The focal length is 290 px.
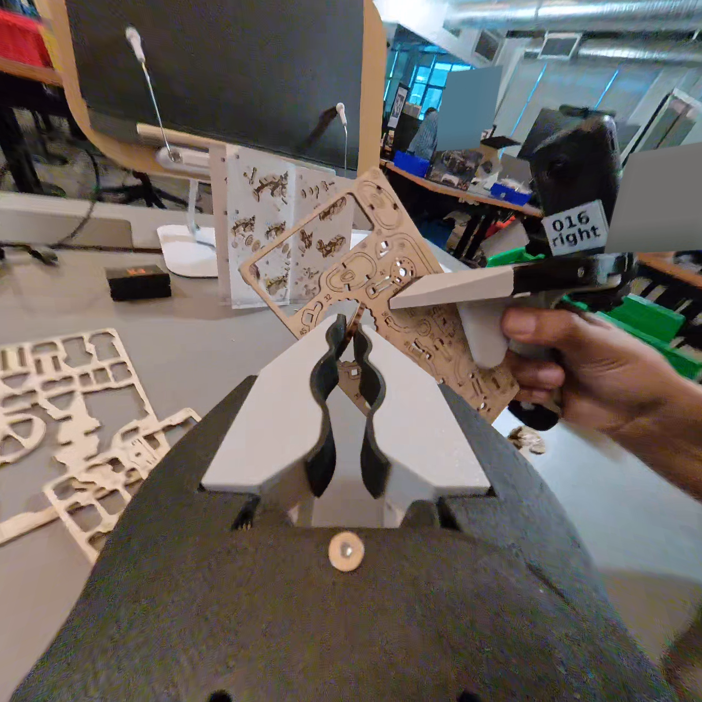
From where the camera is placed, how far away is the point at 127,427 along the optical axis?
21.5 cm

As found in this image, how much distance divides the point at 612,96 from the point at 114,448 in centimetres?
786.6

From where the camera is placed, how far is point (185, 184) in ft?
9.139

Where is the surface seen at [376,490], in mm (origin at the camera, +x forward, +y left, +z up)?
(77, -7, -36)

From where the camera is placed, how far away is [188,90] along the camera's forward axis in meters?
0.289

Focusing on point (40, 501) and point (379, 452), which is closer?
point (379, 452)

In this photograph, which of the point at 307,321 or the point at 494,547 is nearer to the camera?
the point at 494,547

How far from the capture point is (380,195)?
0.507 feet

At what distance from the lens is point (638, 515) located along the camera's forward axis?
0.278 m

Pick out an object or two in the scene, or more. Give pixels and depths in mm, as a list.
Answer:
- white label (573, 227): 209 mm

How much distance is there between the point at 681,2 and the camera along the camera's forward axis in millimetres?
3253

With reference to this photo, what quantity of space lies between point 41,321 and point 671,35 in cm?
749.5

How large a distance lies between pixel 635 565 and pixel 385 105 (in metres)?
5.340

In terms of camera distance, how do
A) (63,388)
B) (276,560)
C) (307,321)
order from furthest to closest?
(63,388) > (307,321) > (276,560)

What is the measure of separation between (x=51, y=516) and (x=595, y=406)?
1.106 feet

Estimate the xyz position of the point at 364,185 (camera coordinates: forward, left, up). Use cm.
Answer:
(15.1, -0.7, 8.5)

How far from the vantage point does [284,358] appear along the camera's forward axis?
10.5cm

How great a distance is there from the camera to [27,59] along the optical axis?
1.008 m
